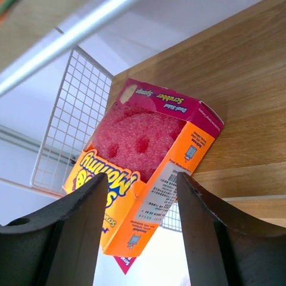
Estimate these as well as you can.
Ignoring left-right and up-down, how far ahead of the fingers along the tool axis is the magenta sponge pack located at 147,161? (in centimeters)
roughly 2.2 centimeters
